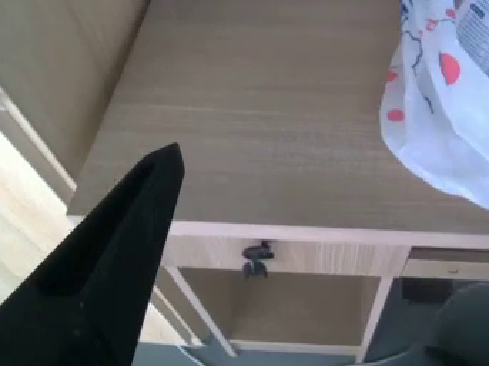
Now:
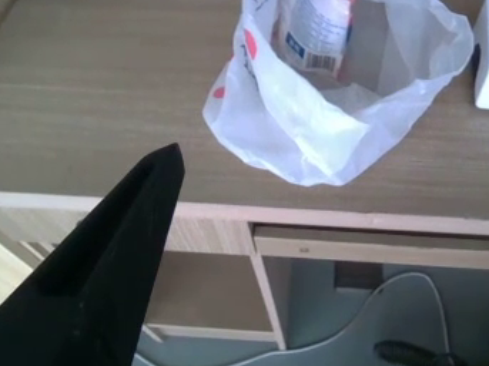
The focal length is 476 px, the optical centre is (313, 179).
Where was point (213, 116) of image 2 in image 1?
[397, 140]
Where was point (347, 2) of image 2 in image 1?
out of view
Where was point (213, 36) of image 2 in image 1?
[354, 54]
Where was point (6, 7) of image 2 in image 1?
[135, 25]
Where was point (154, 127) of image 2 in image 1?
[320, 150]
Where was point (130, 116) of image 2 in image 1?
[292, 138]
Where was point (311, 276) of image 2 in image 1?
hidden
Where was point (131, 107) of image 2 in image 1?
[291, 129]
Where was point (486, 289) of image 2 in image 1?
out of view
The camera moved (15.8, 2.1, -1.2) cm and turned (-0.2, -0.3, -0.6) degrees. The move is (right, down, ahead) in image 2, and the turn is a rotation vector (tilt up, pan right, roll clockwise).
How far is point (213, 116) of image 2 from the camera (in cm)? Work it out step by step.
In image 1: (397, 140)
Lens distortion: small
Without the rotation = (397, 140) rotated by (0.2, 0.3, 0.6) degrees = (400, 139)
Parallax in x = 400 - 213 = 187 px
Pixels from centre = 400 - 313 = 87 px
Depth = (focal length * move right - pixels from centre * move ahead) / parallax = (476 * 15.8 - 87 * (-1.2)) / 187 = (7520.8 - (-104.4)) / 187 = 7625.2 / 187 = 40.8 cm
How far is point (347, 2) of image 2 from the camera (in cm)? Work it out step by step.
In image 1: out of view, so can't triangulate
Depth ~ 40.5 cm
